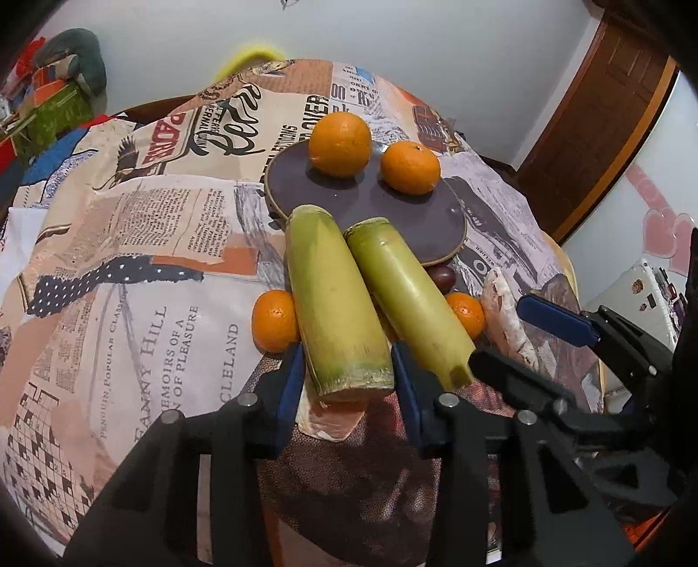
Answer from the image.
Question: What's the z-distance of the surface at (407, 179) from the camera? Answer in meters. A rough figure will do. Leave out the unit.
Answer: 0.24

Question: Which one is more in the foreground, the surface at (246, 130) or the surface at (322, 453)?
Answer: surface at (322, 453)

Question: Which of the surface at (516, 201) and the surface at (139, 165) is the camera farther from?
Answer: surface at (516, 201)

